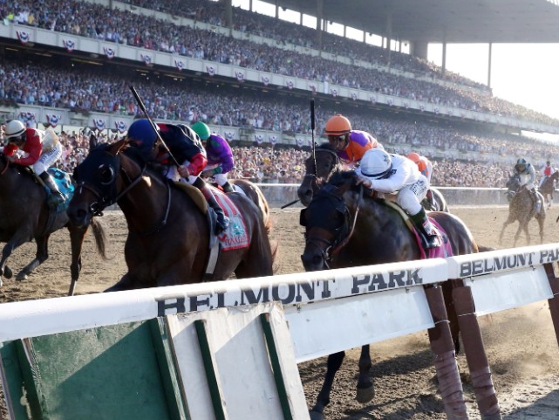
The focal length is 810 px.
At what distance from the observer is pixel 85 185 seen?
193 inches

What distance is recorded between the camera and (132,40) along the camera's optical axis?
1208 inches

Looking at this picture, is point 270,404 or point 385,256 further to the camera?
point 385,256

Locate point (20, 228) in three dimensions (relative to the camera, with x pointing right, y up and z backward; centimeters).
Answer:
(-272, -19, -849)

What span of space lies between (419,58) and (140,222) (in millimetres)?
54639

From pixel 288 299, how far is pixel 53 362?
3.29 feet

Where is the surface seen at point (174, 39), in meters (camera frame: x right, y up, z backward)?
(-4.32, 7.02, -33.39)

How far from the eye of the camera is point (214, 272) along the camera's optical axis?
5550 millimetres

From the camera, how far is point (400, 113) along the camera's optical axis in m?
48.1

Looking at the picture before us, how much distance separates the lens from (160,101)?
3045 cm

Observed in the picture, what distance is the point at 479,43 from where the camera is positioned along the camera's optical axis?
59.4 m

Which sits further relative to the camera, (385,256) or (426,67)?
(426,67)

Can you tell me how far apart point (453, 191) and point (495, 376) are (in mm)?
21661

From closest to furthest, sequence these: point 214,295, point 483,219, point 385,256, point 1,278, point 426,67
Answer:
point 214,295 → point 385,256 → point 1,278 → point 483,219 → point 426,67

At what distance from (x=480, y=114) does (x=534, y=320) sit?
1879 inches

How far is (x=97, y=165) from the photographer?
4.95 m

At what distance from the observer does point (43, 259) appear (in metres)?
8.84

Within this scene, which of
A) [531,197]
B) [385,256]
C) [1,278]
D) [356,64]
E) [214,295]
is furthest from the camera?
[356,64]

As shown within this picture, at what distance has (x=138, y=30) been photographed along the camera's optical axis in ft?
104

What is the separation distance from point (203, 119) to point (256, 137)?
3.11 metres

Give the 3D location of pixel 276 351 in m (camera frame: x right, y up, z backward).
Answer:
(-0.01, -0.48, -2.74)

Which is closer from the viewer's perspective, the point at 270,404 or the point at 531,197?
the point at 270,404

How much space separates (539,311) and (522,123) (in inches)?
2119
